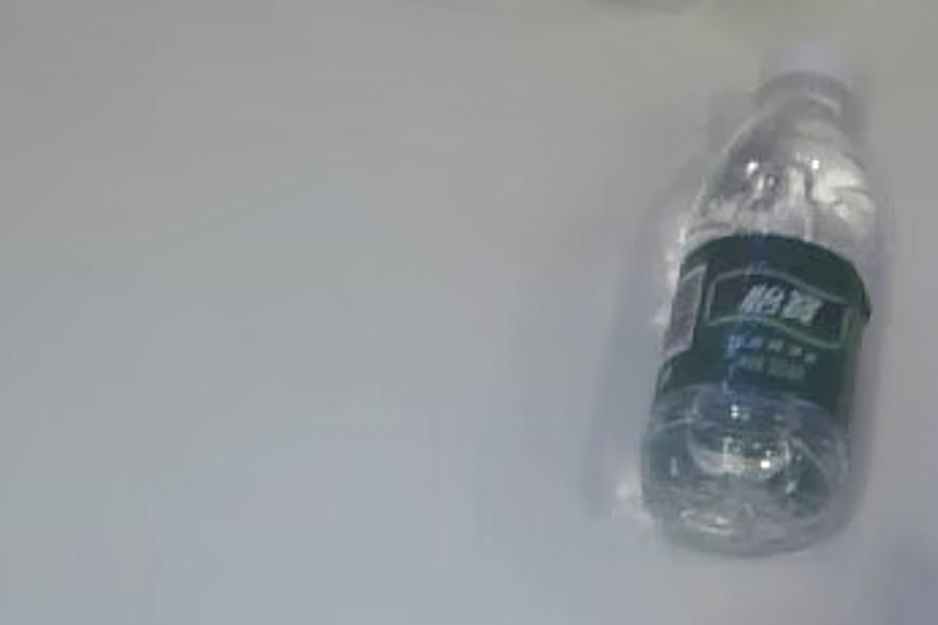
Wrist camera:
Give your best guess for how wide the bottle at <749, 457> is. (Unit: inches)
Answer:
2.3in
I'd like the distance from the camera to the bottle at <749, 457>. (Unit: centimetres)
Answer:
38.2cm
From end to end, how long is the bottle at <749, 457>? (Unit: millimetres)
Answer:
173mm
